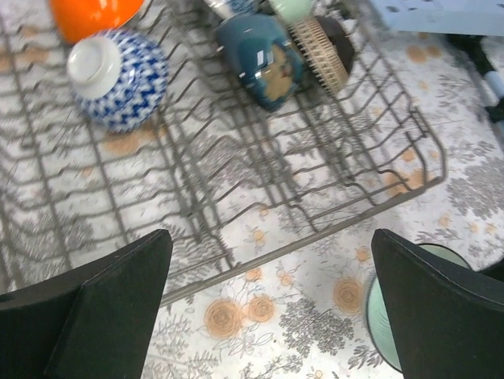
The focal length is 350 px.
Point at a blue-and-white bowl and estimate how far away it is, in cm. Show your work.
Pixel: (117, 68)
Edge pixels: (105, 31), (136, 127)
Span in the image = √((136 - 105)² + (127 - 31)²) = 101 px
Physical span ≈ 10.1 cm
Depth = focal length · physical span / span in the image = 350 · 10.1 / 101 = 35.0 cm
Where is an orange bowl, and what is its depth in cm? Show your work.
Pixel: (88, 12)
Edge pixels: (54, 17), (130, 17)
Span in the image = 130 - 54 = 76 px
Physical span ≈ 8.8 cm
Depth = focal length · physical span / span in the image = 350 · 8.8 / 76 = 40.5 cm
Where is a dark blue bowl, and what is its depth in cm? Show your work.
Pixel: (261, 56)
Edge pixels: (232, 17), (291, 94)
Span in the image = √((291 - 232)² + (94 - 17)²) = 97 px
Physical span ≈ 10.6 cm
Depth = focal length · physical span / span in the image = 350 · 10.6 / 97 = 38.2 cm
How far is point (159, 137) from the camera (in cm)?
41.6
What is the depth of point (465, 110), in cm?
57.1
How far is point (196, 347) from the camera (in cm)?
34.6
